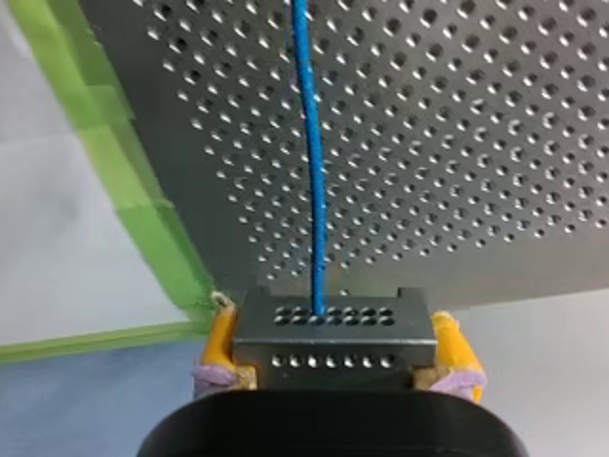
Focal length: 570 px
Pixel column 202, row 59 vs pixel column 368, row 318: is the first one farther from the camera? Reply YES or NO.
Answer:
YES
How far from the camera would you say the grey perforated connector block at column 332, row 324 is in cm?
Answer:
11.8
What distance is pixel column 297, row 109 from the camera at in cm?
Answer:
35.2
